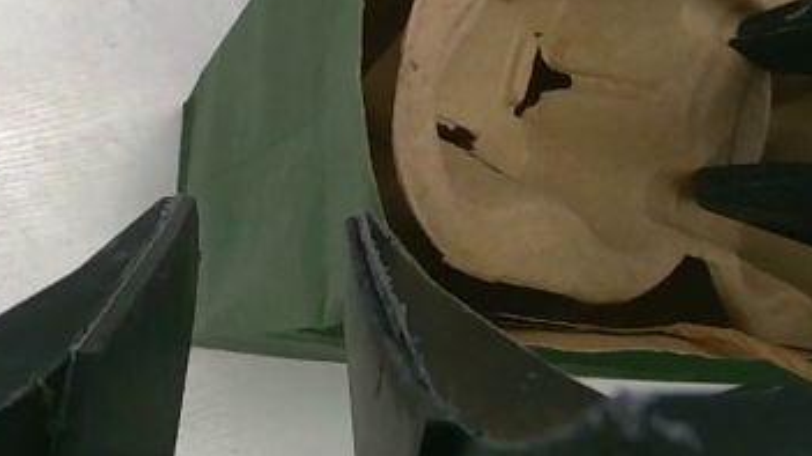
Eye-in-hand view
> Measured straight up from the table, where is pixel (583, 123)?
22.2 cm.
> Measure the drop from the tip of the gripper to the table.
27.1 cm.
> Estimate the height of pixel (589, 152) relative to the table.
22.2 cm.
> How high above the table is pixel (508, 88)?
21.3 cm.
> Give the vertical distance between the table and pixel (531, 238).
25.2 cm.
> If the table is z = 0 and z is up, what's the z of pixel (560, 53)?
21.7 cm.
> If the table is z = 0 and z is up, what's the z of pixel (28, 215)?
0.0 cm.
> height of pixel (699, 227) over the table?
23.3 cm.
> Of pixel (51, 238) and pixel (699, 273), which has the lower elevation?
Pixel (51, 238).
